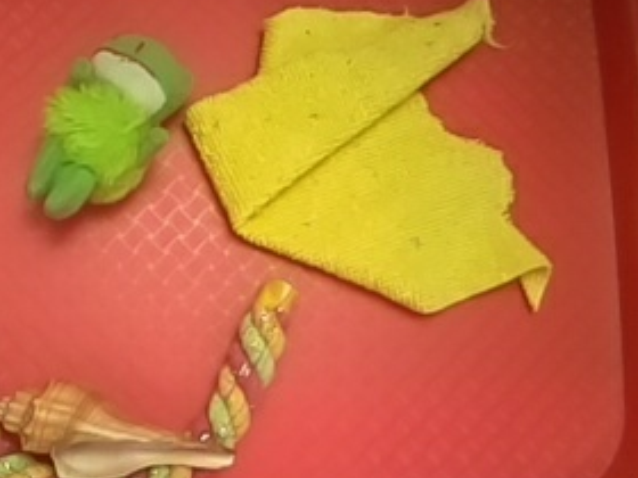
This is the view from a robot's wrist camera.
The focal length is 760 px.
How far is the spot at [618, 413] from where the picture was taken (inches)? Its depth is about 13 inches.
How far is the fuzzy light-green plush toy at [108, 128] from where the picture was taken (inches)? Its depth is about 11 inches.
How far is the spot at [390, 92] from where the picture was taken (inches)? Its depth is about 13 inches.
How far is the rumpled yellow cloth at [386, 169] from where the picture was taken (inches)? Its depth is about 13 inches.
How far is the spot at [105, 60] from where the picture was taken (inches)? Its depth is about 11 inches.
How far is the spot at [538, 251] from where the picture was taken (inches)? Its depth is about 13 inches.
